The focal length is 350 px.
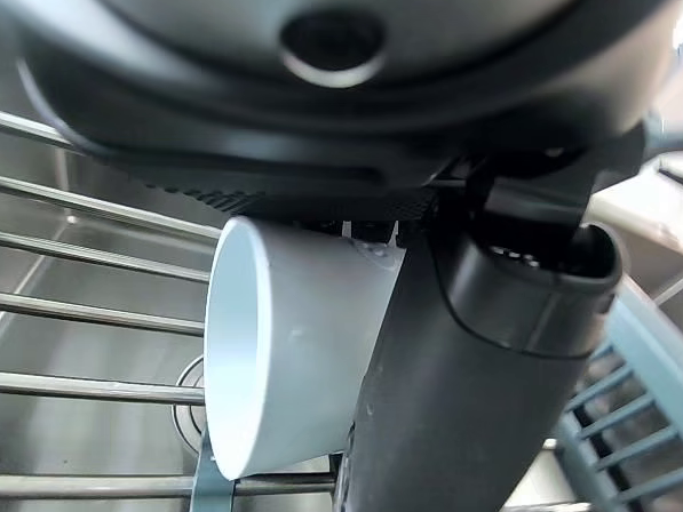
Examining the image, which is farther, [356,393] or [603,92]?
[356,393]

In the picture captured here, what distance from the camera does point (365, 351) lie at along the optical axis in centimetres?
9.3

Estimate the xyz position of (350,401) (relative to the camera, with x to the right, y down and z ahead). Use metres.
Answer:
(0.003, 0.041, 0.095)

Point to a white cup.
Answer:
(285, 373)

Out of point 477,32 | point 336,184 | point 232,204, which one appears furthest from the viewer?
point 232,204

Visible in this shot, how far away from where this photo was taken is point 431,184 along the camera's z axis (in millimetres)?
68

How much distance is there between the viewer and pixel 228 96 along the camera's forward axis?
0.047m

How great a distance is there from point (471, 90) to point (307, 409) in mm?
83

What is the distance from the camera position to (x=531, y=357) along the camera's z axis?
0.177 feet

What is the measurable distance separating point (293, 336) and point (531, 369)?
2.17 inches

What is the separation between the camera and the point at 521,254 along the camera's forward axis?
0.058 m

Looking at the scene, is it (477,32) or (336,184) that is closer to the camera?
(477,32)

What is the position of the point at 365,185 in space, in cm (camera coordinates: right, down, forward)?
(0.4, -1.2, 6.1)

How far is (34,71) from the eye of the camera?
0.047m

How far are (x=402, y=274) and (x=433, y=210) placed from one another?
1.4 cm

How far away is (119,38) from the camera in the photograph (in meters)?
0.043

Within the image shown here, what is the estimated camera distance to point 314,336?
0.295 feet
